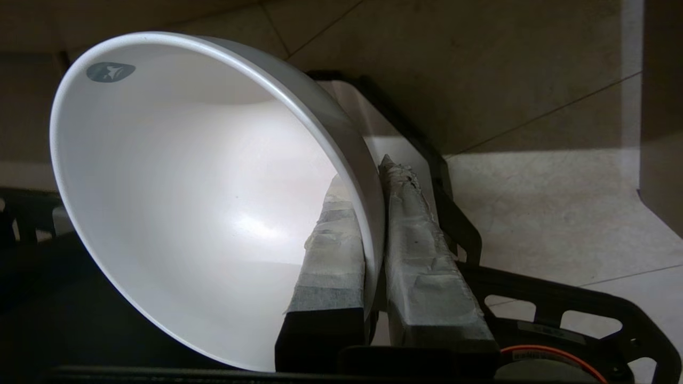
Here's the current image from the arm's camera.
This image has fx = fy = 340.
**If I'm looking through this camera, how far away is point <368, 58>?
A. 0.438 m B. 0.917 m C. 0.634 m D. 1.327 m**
C

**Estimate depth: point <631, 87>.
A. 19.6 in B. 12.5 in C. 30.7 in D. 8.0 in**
A

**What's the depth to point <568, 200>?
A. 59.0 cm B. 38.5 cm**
A

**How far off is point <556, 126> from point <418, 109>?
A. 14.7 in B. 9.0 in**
B

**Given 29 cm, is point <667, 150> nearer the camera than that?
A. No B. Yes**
A

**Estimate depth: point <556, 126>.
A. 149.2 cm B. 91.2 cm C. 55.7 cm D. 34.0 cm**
C

